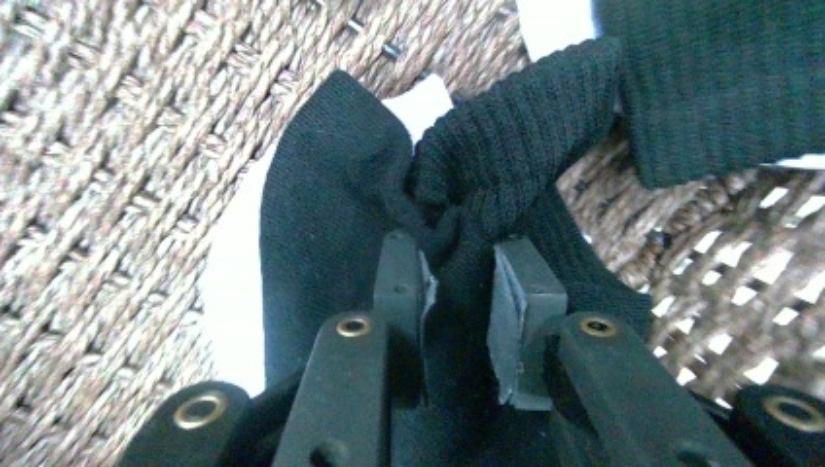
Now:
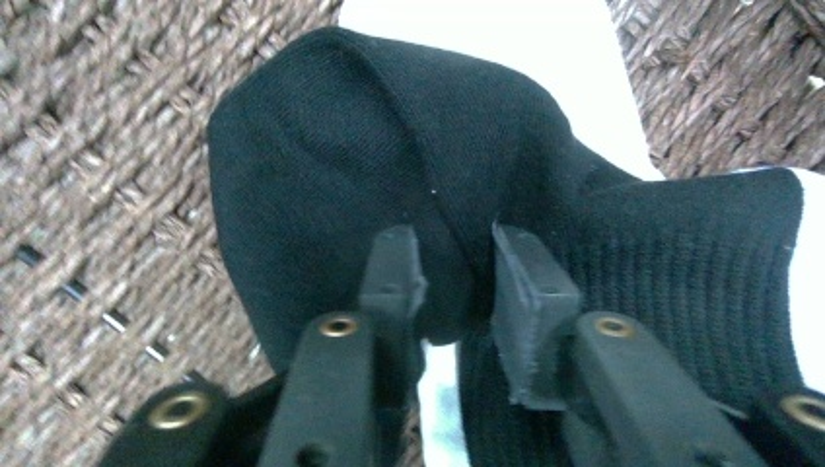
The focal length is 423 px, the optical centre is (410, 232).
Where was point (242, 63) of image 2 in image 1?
out of view
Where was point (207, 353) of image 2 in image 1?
out of view
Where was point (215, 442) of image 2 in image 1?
on the gripper
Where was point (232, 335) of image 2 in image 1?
out of view
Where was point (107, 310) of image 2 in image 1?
out of view
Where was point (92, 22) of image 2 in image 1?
out of view
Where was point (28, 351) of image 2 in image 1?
out of view
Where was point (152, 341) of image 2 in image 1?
out of view
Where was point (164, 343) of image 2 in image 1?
out of view
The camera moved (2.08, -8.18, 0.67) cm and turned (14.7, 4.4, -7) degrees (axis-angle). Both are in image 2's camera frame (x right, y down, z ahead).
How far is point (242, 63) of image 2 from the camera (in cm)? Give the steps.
Match in image 1: out of view, so can't triangulate
Depth ≈ 10.4 cm
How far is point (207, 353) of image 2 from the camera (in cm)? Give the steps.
Match in image 1: out of view, so can't triangulate
Depth ≈ 10.9 cm
